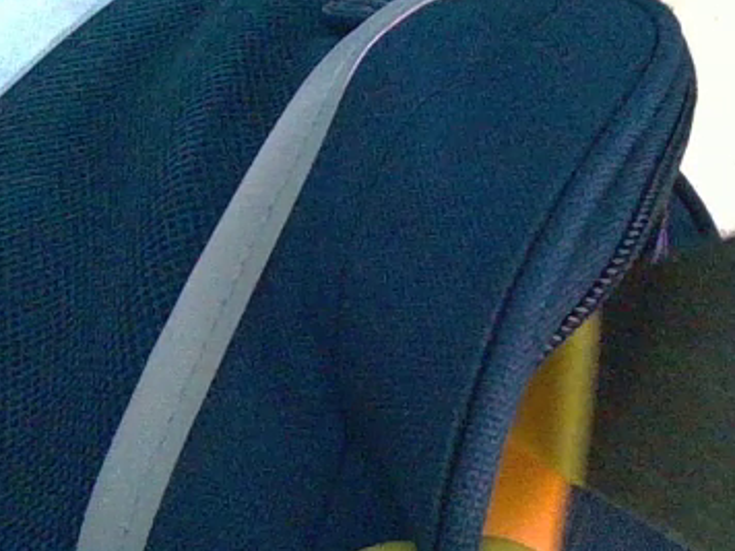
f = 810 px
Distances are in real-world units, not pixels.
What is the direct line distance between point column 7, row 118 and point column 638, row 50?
I'd say 14.0 centimeters.
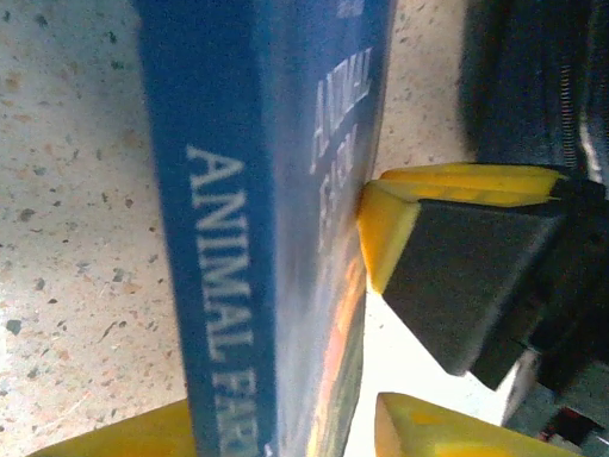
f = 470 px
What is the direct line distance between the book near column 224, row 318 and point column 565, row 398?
I'd say 10.5 centimeters.
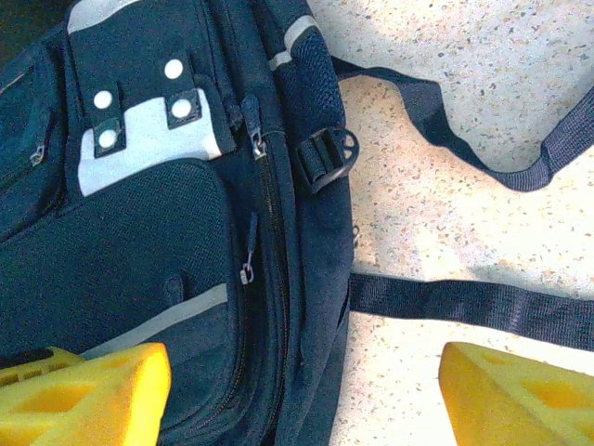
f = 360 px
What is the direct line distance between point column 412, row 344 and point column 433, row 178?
I'd say 10.1 centimeters.
